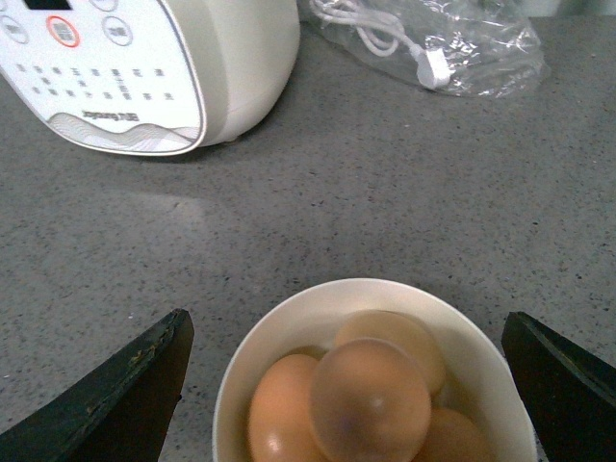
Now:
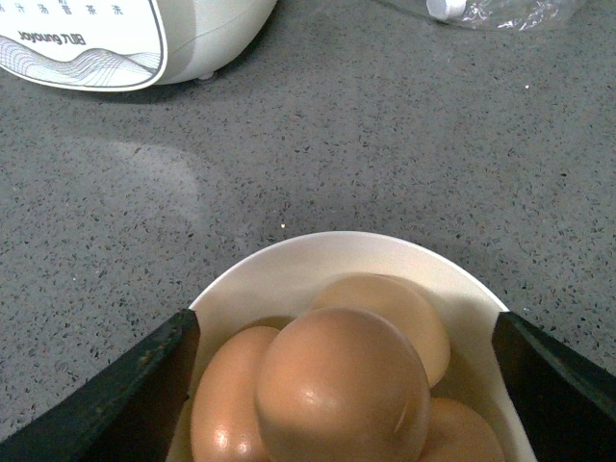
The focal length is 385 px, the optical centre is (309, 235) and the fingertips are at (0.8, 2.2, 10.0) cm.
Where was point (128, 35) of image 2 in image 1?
[175, 114]
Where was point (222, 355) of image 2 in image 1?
[269, 378]
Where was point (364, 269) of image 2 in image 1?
[377, 307]
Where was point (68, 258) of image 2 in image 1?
[124, 299]
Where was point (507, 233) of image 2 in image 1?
[490, 273]
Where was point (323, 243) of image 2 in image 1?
[344, 288]
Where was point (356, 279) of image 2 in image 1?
[371, 316]
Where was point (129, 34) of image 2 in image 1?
[176, 113]
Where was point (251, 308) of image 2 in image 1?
[288, 340]
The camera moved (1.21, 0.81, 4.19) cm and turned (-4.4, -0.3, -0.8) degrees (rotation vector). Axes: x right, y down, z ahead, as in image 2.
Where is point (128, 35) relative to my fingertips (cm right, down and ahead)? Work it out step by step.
Same point in image 1: (175, 114)
Lens distortion: small
Without the rotation = (175, 114) rotated by (4.4, 0.3, 0.8) degrees = (176, 79)
Shift in x = 176 - 128 = 48 px
Pixels from centre = 176 - 309 = -133 px
Depth = (focal length × move right - pixels from centre × move ahead) / shift = (385 × 1.21 - (-133) × 4.19) / 48 = (465.85 - (-557.27)) / 48 = 1023.12 / 48 = 21.3 cm
Right of the camera ≈ -10.1 cm
Down from the camera ≈ -11.3 cm
Offset = (right, down, depth) - fingertips = (-10.1, -11.3, 21.3) - (0.8, 2.2, 10.0) = (-10.9, -13.5, 11.3) cm
Between the fingers? no
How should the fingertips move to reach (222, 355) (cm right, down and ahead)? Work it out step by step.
Same point in image 1: (269, 378)
Lens distortion: small
Without the rotation = (269, 378) rotated by (4.4, 0.3, 0.8) degrees = (270, 345)
Shift in x = 270 - 222 = 48 px
Pixels from centre = 270 - 309 = -39 px
Depth = (focal length × move right - pixels from centre × move ahead) / shift = (385 × 1.21 - (-39) × 4.19) / 48 = (465.85 - (-163.41)) / 48 = 629.26 / 48 = 13.1 cm
Right of the camera = (x - centre x) × depth / focal length = (222 - 309) × 13.1 / 385 = -3.0 cm
Down from the camera = (y - centre y) × depth / focal length = (355 - 235) × 13.1 / 385 = 4.1 cm
Offset = (right, down, depth) - fingertips = (-3.0, 4.1, 13.1) - (0.8, 2.2, 10.0) = (-3.8, 1.9, 3.1) cm
Between the fingers? no
